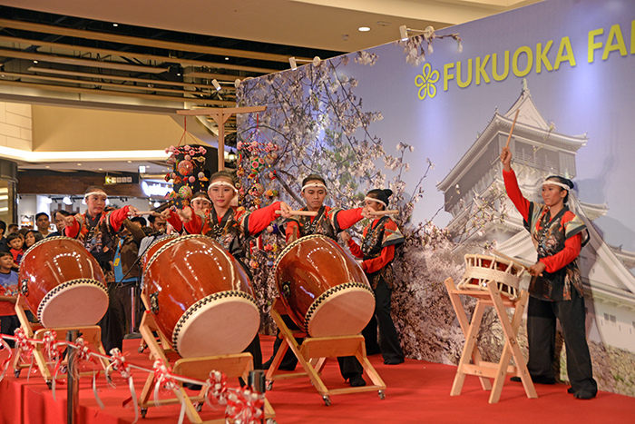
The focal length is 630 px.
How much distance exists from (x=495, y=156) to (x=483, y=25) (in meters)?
0.96

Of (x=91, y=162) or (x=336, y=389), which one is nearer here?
(x=336, y=389)

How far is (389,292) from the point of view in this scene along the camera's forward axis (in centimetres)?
493

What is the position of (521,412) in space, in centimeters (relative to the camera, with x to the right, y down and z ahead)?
(108, 106, 333)

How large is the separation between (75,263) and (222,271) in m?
1.62

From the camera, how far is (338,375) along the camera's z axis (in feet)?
14.2

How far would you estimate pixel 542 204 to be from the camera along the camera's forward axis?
4.05m

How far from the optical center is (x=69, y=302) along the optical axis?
13.8 feet

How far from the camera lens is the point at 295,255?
371 cm

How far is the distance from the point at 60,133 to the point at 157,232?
7774 millimetres

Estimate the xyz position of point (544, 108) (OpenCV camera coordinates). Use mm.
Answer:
(1515, -690, 4176)

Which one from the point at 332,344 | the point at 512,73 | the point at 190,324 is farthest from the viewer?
the point at 512,73

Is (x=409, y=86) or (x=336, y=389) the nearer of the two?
(x=336, y=389)

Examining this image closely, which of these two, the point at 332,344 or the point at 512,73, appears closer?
the point at 332,344

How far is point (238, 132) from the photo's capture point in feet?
22.3

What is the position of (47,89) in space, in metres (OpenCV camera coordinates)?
(-3.99, -1.81, 9.25)

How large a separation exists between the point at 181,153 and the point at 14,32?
2729 mm

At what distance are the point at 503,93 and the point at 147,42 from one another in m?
4.57

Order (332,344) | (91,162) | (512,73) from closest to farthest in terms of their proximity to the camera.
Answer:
(332,344), (512,73), (91,162)

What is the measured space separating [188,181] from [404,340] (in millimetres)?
2866

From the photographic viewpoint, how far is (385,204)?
195 inches

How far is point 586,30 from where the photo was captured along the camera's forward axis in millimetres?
3930

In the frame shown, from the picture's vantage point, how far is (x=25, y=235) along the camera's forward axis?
6891mm
